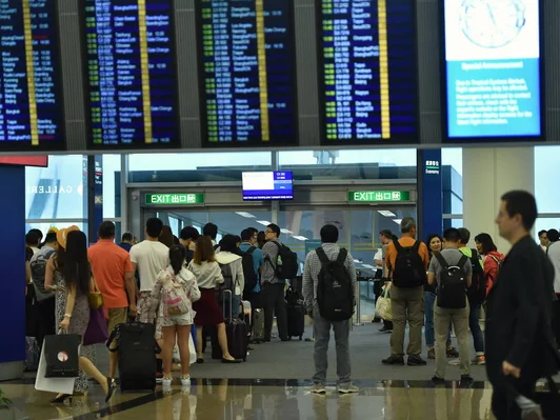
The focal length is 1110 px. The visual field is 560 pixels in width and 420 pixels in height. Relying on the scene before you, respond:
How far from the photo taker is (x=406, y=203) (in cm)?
2440

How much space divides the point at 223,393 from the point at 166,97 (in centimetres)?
366

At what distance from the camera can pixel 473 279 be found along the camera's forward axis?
40.1ft

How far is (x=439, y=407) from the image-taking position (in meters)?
9.28

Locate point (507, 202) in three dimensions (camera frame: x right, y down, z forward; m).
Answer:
(1.11, -0.04, 5.40)

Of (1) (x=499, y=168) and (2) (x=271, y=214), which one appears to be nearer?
(1) (x=499, y=168)

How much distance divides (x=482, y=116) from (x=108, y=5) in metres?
2.71

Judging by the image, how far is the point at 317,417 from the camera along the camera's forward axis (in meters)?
8.85

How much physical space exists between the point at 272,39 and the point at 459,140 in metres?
1.45

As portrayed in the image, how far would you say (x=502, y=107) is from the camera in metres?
7.28

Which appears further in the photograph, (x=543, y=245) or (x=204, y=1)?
(x=543, y=245)

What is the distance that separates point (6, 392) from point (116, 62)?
14.0 ft

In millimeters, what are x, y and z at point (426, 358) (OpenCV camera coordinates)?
(1794, 1814, 13605)

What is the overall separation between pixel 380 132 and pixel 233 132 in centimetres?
101

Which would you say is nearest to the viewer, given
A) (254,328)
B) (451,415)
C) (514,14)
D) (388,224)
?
(514,14)

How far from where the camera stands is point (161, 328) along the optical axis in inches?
422

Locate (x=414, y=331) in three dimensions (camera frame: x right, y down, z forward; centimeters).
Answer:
(152, 137, 1257)

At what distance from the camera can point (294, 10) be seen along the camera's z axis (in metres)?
7.61

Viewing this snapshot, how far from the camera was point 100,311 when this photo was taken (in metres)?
9.97

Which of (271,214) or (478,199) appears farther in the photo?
(271,214)

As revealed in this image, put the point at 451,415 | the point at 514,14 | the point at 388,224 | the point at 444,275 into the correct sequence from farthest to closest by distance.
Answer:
the point at 388,224
the point at 444,275
the point at 451,415
the point at 514,14

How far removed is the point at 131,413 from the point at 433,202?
32.4 ft

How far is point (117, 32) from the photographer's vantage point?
25.6 ft
